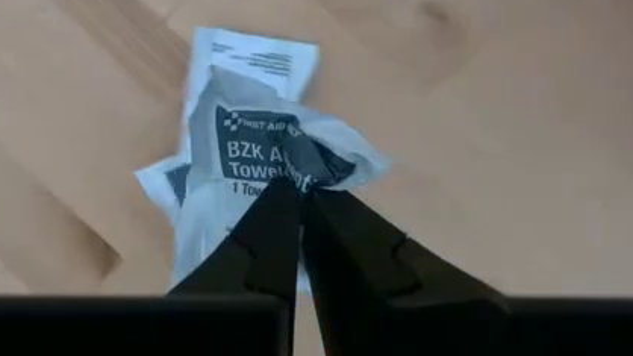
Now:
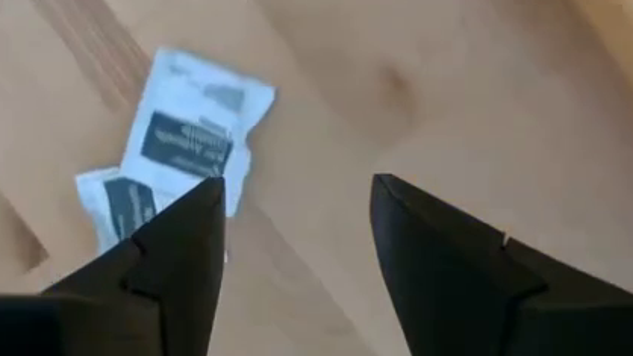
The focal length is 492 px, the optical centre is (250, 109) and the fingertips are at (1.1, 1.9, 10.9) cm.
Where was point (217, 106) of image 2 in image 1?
[265, 74]
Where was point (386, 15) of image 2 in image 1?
out of view
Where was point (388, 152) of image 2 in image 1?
[442, 85]
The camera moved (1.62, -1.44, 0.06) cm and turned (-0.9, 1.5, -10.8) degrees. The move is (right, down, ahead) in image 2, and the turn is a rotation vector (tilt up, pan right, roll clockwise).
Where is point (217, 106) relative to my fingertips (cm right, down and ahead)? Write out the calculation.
In image 1: (265, 74)
Lens distortion: small
Corrected for the turn = (265, 74) rotated by (0.9, -1.5, 10.8) degrees = (259, 69)
Parallax in x = 259 − 217 = 42 px
Pixels from centre = 259 − 250 = 9 px
Depth = (focal length × move right − pixels from centre × move ahead) / parallax = (492 × 1.62 − 9 × 0.06) / 42 = (797.04 − 0.54) / 42 = 796.5 / 42 = 19.0 cm
Right of the camera = (x − centre x) × depth / focal length = (217 − 250) × 19.0 / 492 = -1.3 cm
Down from the camera = (y − centre y) × depth / focal length = (106 − 109) × 19.0 / 492 = -0.1 cm
From the fingertips = (right, down, depth) − fingertips = (-1.3, -0.1, 19.0) − (1.1, 1.9, 10.9) = (-2.4, -2.0, 8.1) cm
Is that point where the fingertips would close? no
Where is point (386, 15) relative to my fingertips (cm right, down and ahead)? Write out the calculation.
In image 1: out of view, so can't triangulate
Estimated depth ≈ 18.1 cm
Right of the camera = (x − centre x) × depth / focal length = (386 − 250) × 18.1 / 492 = 5.0 cm
Down from the camera = (y − centre y) × depth / focal length = (15 − 109) × 18.1 / 492 = -3.5 cm
From the fingertips = (right, down, depth) − fingertips = (5.0, -3.5, 18.1) − (1.1, 1.9, 10.9) = (3.9, -5.4, 7.2) cm
Is that point where the fingertips would close? no
